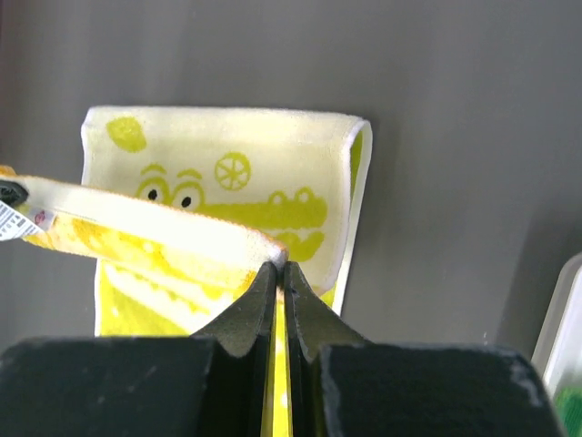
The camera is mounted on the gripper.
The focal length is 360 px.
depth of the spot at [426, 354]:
33 mm.
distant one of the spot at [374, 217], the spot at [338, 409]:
The spot at [374, 217].
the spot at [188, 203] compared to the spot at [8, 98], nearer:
The spot at [188, 203].
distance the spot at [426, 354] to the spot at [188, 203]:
274 mm.
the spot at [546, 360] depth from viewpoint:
173 mm.
